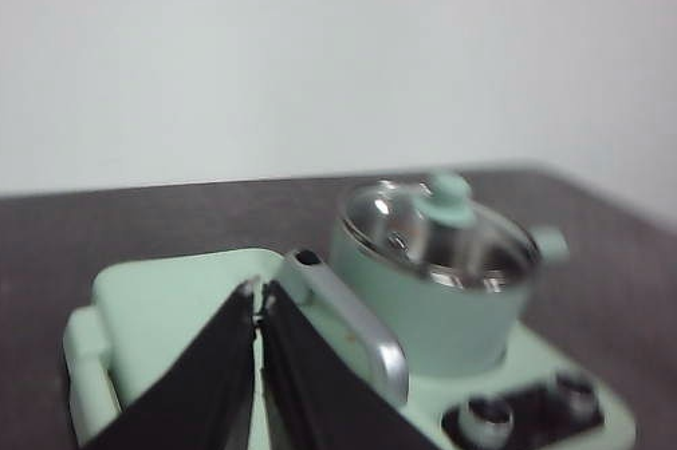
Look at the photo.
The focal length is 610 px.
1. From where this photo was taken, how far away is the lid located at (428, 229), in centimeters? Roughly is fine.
I'd estimate 48 cm.
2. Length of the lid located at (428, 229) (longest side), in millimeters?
About 154 mm, I think.
